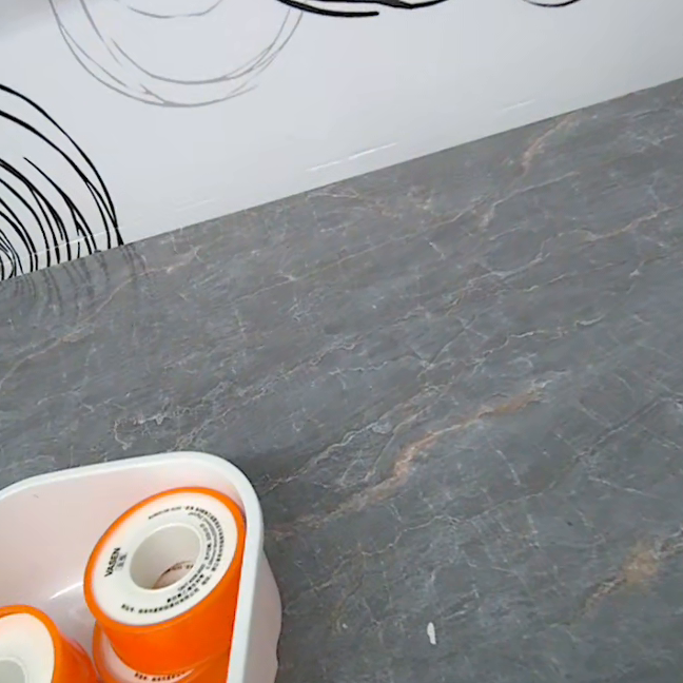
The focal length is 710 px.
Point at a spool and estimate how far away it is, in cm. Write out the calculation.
Position in the image: (171, 547)
Edges: (150, 675), (172, 490)
Size in the image = √((172 - 150)² + (675 - 490)²) = 186 px
Real size ≈ 7.3 cm
Depth = focal length × real size / size in the image = 710 × 7.3 / 186 = 27.9 cm
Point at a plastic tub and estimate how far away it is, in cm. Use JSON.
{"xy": [16, 547], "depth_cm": 34.0}
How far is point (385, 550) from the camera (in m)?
0.32
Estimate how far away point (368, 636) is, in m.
0.29
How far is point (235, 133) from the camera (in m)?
0.59
